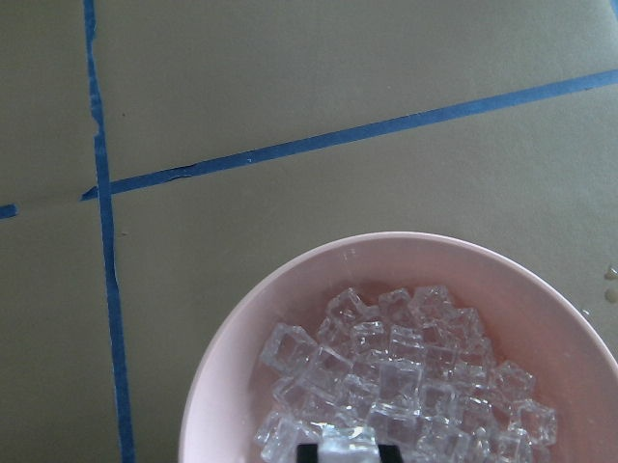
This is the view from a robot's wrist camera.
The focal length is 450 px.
camera depth of point x=44, y=145 ... 35.5 cm
point x=424, y=338 camera distance ... 26.1 cm
distance camera to point x=327, y=39 ... 34.9 cm
viewer distance to point x=97, y=412 ... 30.9 cm
point x=5, y=300 distance from lens ... 33.2 cm
measured distance point x=249, y=53 to point x=327, y=39 ... 6.3 cm
